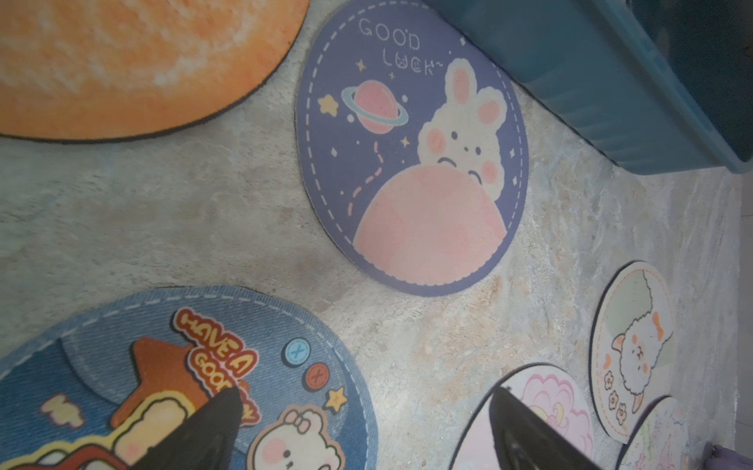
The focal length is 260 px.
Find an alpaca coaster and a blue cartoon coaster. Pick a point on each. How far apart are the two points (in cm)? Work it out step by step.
Alpaca coaster: at (633, 324), depth ≈ 27.6 cm
Blue cartoon coaster: at (411, 129), depth ≈ 16.2 cm
Offset in the image plane ≈ 29.2 cm
Depth offset = 27.6 - 16.2 = 11.4 cm
Total distance = √(offset in the image plane² + depth offset²) = √(29.2² + 11.4²) = 31.3 cm
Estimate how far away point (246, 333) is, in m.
0.124
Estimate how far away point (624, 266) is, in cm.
26.8
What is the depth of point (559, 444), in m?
0.065
